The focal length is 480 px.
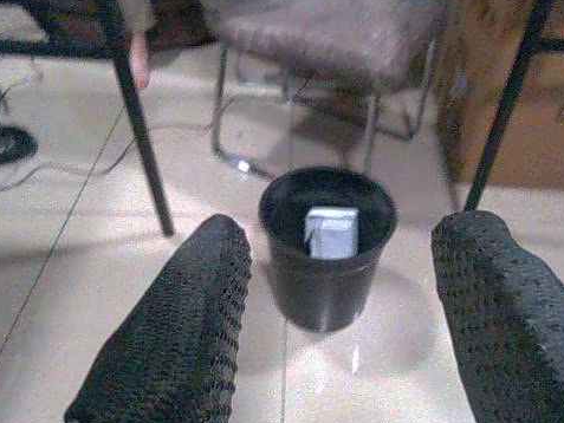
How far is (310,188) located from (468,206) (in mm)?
374

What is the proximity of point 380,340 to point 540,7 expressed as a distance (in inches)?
26.75

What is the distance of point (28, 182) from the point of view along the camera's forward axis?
131.4cm

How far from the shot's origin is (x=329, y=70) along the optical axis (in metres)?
0.974

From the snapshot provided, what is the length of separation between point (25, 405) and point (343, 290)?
61.9cm

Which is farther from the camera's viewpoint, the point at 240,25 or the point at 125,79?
the point at 240,25

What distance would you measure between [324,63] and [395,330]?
564 mm

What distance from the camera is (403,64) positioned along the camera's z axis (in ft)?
3.186

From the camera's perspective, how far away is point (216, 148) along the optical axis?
1354 millimetres

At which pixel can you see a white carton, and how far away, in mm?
(331, 233), 994 mm

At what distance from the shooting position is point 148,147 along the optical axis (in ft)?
3.187

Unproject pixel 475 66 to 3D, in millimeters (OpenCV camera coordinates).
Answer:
(475, -355, 1153)

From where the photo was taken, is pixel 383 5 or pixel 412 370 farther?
pixel 383 5

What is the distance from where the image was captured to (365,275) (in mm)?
865

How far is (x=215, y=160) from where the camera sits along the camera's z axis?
4.476ft

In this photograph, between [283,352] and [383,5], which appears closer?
[283,352]

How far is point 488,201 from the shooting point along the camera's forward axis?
4.075 ft

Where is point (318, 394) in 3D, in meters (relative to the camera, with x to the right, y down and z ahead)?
(0.069, 0.341, 0.905)
